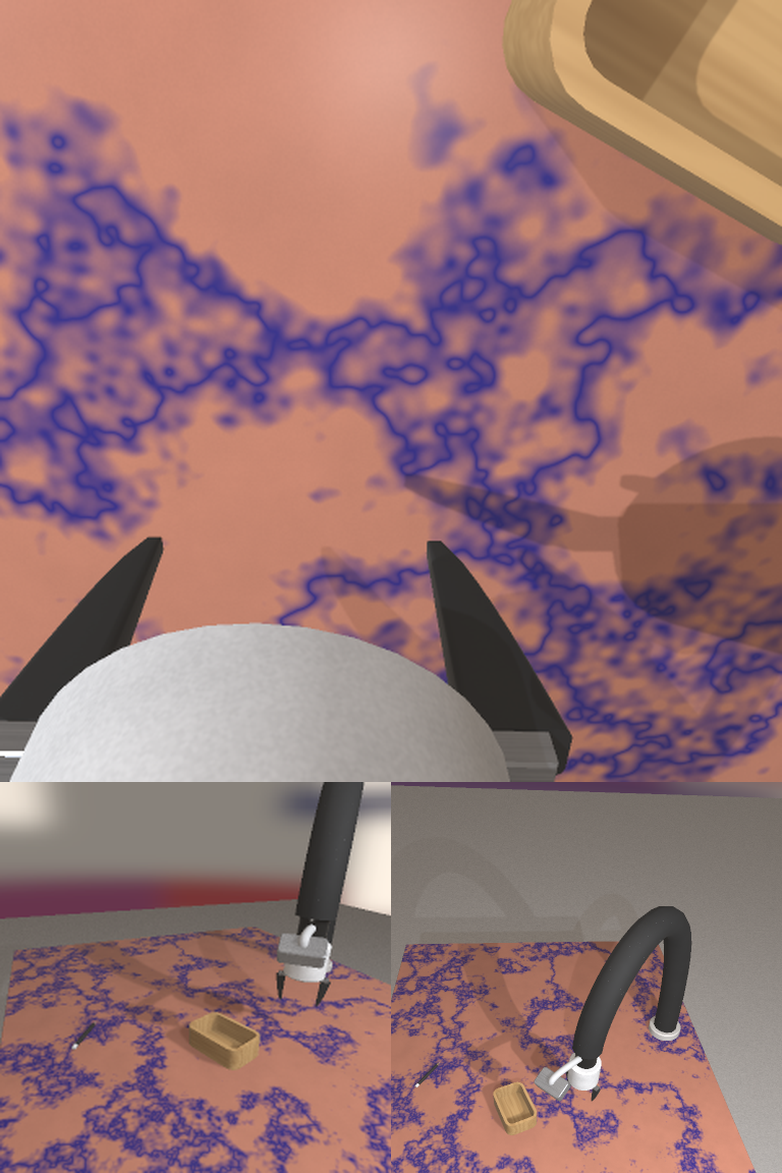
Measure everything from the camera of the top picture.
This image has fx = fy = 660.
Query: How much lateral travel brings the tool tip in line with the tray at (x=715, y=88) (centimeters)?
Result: 10.0 right
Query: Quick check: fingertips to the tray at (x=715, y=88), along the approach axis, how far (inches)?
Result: 2.3
